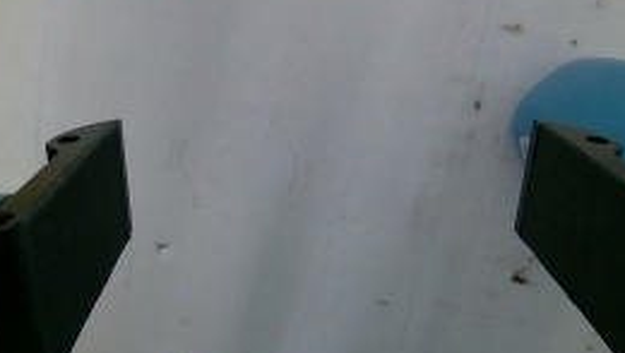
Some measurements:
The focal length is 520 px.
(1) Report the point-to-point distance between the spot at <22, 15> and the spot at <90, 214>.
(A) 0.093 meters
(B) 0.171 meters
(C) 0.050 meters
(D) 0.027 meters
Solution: B
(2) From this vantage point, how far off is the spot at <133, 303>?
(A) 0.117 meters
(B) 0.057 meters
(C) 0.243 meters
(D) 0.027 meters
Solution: C
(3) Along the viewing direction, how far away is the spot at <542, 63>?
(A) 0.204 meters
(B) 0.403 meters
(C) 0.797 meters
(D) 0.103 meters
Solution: A
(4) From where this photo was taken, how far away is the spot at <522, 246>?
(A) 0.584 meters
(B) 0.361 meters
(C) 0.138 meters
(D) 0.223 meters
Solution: D
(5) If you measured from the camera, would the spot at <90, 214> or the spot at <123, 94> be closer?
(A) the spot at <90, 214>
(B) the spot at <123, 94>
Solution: A
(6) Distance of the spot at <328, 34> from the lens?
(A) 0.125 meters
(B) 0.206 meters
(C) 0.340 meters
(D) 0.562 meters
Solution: B
